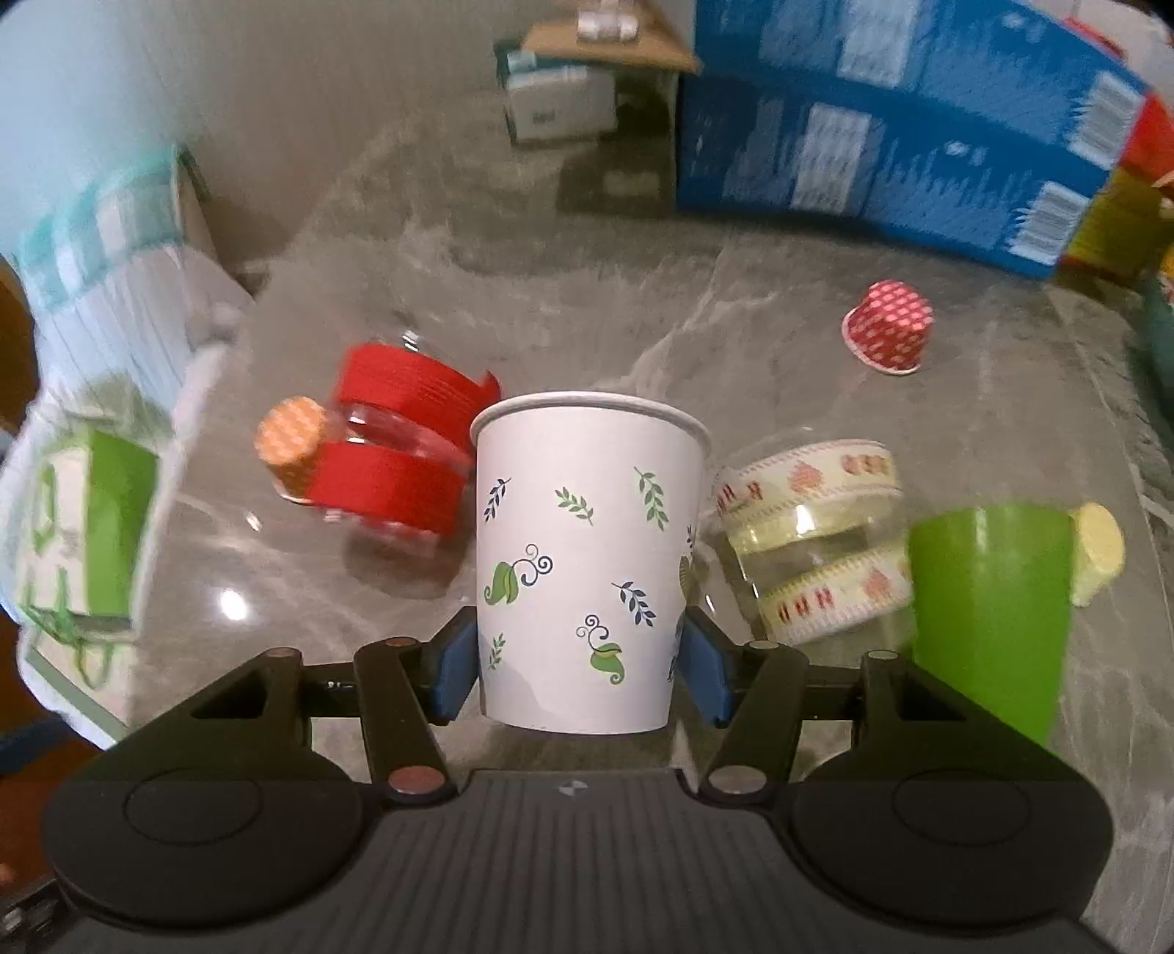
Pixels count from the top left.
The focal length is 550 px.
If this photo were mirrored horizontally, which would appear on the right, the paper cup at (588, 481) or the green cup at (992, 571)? the paper cup
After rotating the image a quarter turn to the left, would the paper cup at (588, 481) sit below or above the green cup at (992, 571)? below
